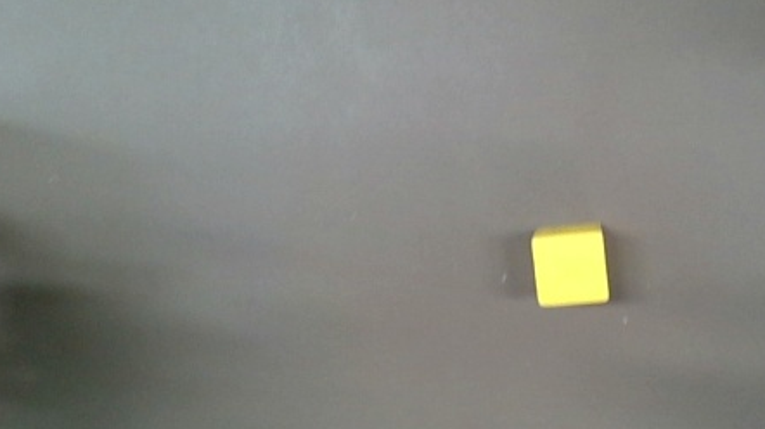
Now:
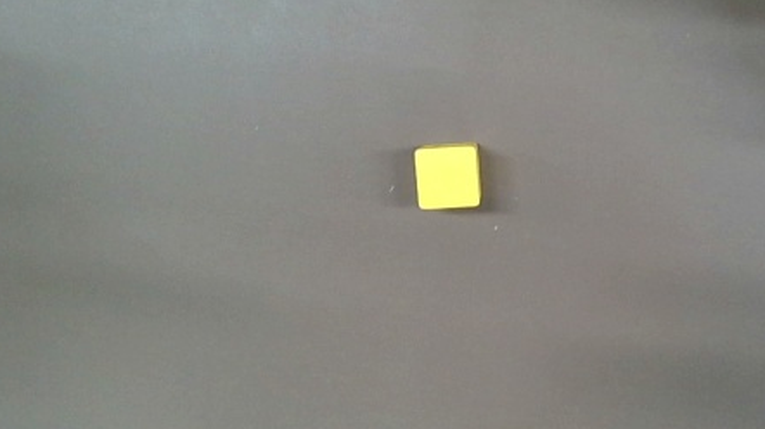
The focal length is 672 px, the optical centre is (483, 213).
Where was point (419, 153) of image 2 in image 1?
[537, 240]
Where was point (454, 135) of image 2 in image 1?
[573, 215]
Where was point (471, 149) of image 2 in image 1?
[597, 235]
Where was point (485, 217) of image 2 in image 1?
[613, 308]
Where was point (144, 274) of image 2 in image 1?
[238, 375]
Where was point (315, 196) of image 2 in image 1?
[419, 287]
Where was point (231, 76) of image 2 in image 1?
[325, 160]
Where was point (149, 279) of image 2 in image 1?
[244, 380]
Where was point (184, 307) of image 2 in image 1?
[280, 410]
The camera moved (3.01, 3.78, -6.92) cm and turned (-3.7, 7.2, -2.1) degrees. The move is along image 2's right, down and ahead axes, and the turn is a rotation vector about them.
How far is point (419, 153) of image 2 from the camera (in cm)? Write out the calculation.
In image 1: (537, 240)
Lens distortion: small
With the camera's turn undone = (537, 240) rotated by (3.7, -7.2, 2.1) degrees = (452, 197)
Parallax in y = 197 − 153 = 44 px
Pixels from centre = 197 − 213 = -16 px
Depth = (focal length × move down − pixels from centre × move ahead) ÷ parallax = (672 × 3.78 − (-16) × (-6.92)) ÷ 44 = (2540.16 − 110.72) ÷ 44 = 2429.44 ÷ 44 = 55.2 cm
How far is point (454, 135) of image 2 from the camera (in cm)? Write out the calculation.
In image 1: (573, 215)
Lens distortion: small
With the camera's turn undone = (573, 215) rotated by (3.7, -7.2, 2.1) degrees = (489, 173)
Parallax in y = 173 − 135 = 38 px
Pixels from centre = 173 − 213 = -40 px
Depth = (focal length × move down − pixels from centre × move ahead) ÷ parallax = (672 × 3.78 − (-40) × (-6.92)) ÷ 38 = (2540.16 − 276.8) ÷ 38 = 2263.36 ÷ 38 = 59.6 cm
